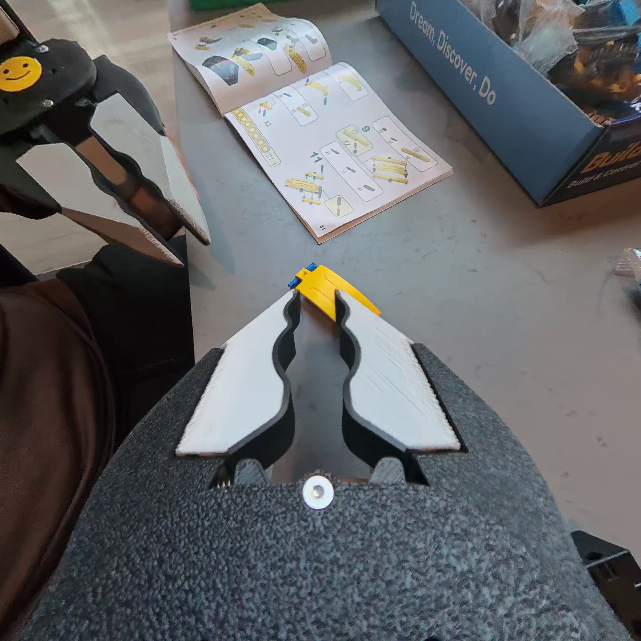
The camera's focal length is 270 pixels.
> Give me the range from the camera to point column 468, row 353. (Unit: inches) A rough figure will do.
6 in
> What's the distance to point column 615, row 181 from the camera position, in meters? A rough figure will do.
0.19 m
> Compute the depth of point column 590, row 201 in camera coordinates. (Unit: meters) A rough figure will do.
0.20 m
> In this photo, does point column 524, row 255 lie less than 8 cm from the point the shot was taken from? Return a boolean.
false
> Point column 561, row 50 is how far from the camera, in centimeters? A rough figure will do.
14 cm
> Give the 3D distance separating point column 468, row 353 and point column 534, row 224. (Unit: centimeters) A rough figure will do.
11 cm
